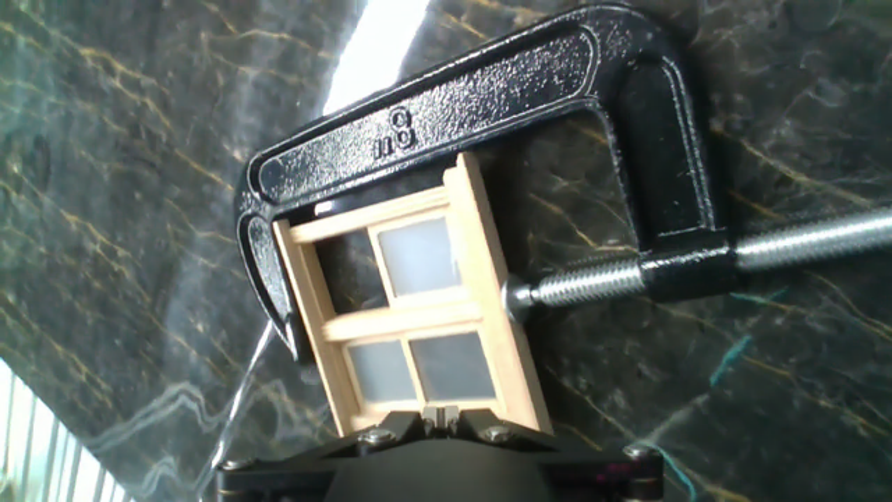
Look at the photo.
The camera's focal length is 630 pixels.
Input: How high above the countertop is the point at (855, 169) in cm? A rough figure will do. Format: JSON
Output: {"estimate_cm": 0}
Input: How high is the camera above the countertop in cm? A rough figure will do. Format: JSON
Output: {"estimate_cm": 28}
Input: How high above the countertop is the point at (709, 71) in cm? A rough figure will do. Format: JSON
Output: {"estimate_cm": 0}
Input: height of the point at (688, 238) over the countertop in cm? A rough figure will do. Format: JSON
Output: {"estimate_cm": 2}
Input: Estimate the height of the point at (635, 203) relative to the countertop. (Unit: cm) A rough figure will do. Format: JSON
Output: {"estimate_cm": 2}
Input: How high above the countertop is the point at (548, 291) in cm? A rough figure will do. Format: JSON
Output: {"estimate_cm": 2}
